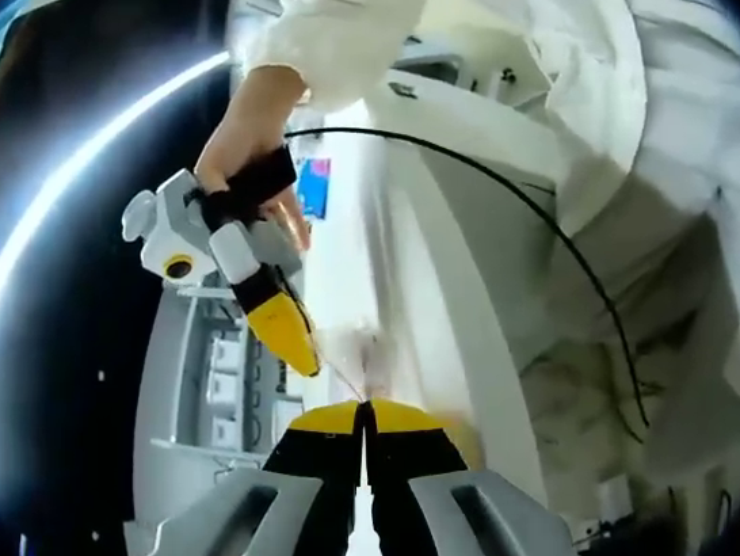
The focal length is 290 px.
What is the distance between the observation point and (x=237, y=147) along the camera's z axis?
184 mm

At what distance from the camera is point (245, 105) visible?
6.85 inches

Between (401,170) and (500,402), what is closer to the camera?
(500,402)

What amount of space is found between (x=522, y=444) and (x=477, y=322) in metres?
0.061

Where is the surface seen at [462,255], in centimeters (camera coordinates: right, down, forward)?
(5.0, -1.2, 14.8)

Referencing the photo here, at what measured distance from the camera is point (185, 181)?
177mm

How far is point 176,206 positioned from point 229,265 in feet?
0.225

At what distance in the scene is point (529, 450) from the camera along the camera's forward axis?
9.4 cm

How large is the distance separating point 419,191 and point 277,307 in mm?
116

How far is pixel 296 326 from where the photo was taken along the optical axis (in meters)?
0.173

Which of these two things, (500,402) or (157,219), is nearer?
(500,402)

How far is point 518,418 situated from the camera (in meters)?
0.101

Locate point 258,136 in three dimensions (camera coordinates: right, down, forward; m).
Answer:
(-0.084, -0.108, 0.187)

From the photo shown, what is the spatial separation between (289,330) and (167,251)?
0.362ft

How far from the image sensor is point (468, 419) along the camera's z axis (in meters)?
0.099

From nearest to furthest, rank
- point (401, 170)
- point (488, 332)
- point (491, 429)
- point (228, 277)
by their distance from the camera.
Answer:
point (491, 429) < point (488, 332) < point (228, 277) < point (401, 170)

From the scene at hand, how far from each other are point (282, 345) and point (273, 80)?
193 millimetres

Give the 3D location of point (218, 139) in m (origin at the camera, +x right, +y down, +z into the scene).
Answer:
(-0.114, -0.106, 0.178)

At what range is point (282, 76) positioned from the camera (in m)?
0.171

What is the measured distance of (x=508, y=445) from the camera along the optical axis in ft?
0.304

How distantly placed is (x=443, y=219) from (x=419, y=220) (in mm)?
17

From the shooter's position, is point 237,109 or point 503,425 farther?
point 237,109

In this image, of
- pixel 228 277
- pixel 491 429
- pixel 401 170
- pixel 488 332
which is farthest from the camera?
pixel 401 170
